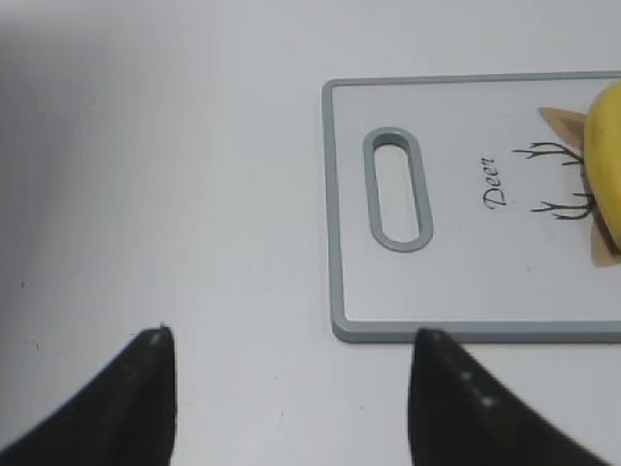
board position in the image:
(434,293)
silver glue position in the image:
Not in view
